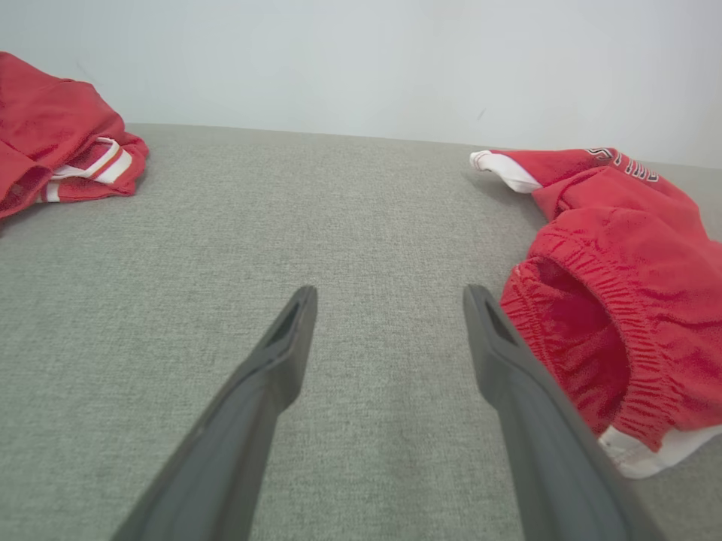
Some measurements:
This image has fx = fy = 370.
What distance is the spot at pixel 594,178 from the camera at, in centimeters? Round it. 24 centimeters from the camera.
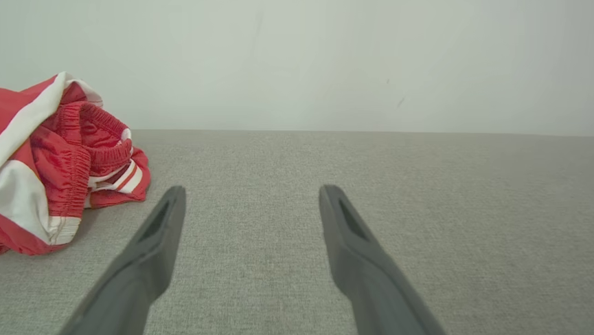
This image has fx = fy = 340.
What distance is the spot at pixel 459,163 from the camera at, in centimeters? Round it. 41 centimeters from the camera.
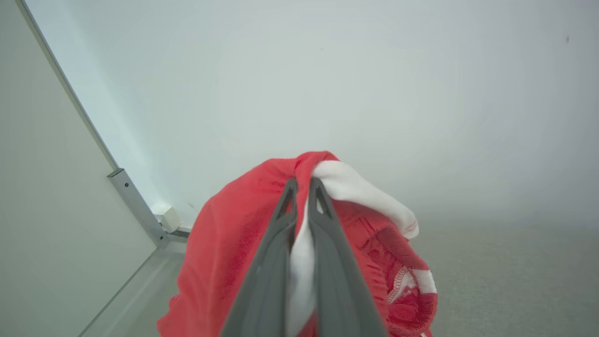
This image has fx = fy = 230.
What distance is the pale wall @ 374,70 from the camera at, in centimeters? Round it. 40 centimeters from the camera.
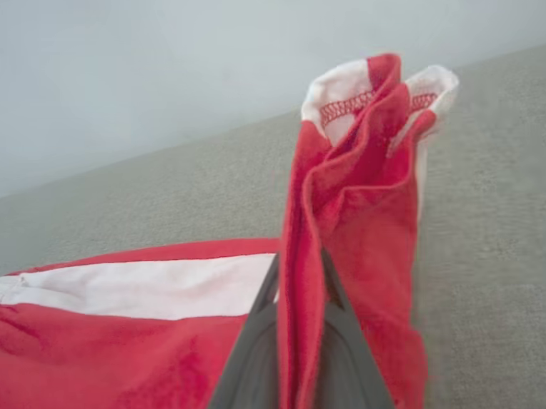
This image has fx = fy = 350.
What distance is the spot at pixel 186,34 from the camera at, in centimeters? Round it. 47 centimeters from the camera.
